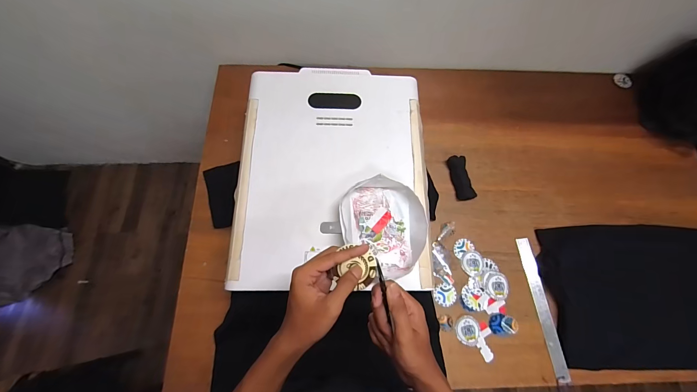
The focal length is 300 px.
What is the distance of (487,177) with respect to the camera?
839 mm

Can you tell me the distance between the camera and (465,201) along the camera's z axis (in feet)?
2.634

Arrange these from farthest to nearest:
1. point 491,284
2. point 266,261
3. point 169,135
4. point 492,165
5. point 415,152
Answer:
point 169,135 → point 492,165 → point 491,284 → point 415,152 → point 266,261

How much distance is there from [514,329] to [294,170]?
63.5cm

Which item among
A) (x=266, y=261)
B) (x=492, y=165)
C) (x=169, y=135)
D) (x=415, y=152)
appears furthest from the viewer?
(x=169, y=135)

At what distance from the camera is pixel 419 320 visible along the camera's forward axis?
0.385 metres

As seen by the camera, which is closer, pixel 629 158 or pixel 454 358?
pixel 454 358

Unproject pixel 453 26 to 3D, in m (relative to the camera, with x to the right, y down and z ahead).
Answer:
(0.394, -0.633, 1.107)

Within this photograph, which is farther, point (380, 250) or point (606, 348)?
point (606, 348)

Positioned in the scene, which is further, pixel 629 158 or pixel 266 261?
pixel 629 158

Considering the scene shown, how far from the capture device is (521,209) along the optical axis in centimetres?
81.4

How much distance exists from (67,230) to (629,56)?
2.479m

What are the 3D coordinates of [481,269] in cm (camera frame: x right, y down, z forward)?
(33.6, 18.5, 74.7)

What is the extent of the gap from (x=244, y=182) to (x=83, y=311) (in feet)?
4.695

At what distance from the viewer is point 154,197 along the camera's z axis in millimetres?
1582

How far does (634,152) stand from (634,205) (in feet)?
0.532

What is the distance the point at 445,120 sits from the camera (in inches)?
35.66

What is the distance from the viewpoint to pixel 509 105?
0.932 meters

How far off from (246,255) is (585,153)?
98.1 centimetres

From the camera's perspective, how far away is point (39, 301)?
1.367m

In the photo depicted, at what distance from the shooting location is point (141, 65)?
148.8 centimetres

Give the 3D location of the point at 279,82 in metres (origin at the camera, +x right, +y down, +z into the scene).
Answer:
(-0.166, -0.270, 0.706)

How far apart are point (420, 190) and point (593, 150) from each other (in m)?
0.637
